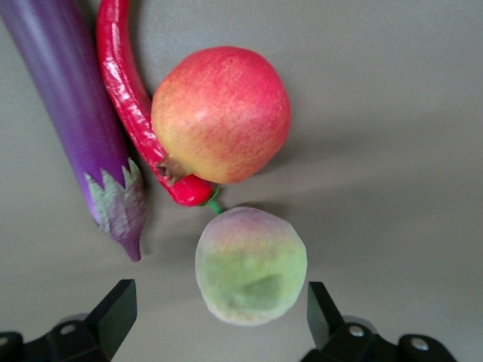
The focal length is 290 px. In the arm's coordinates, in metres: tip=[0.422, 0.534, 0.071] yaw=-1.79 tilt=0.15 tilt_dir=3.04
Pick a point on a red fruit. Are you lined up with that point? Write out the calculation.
Red fruit: at (220, 112)
Spot straight below the gripper: (224, 276)
Gap right in the image ≈ 0.000 m
Gap up in the image ≈ 0.096 m
Image right, in the arm's axes = (cos(yaw), sin(yaw)) = (cos(-1.79), sin(-1.79)) = (-0.217, -0.976)
Image up, in the arm's axes = (-sin(yaw), cos(yaw)) = (0.976, -0.217)
Move = gap right × image right + gap up × image up = 0.000 × (-0.217, -0.976) + 0.096 × (0.976, -0.217) = (0.094, -0.021) m
Target = tip + move = (0.422, 0.534) + (0.094, -0.021) = (0.516, 0.513) m
Length of the move = √(0.094² + (-0.021)²) = 0.096 m
Lined up (within 0.02 m)? 0.096 ≥ 0.02, so no
